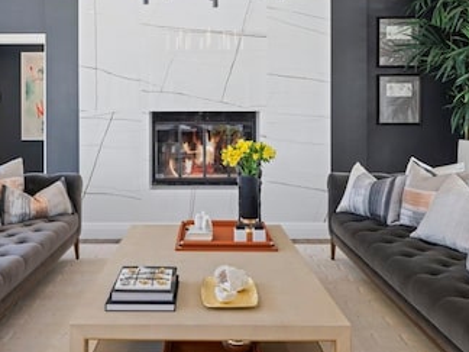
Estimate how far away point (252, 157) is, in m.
3.168
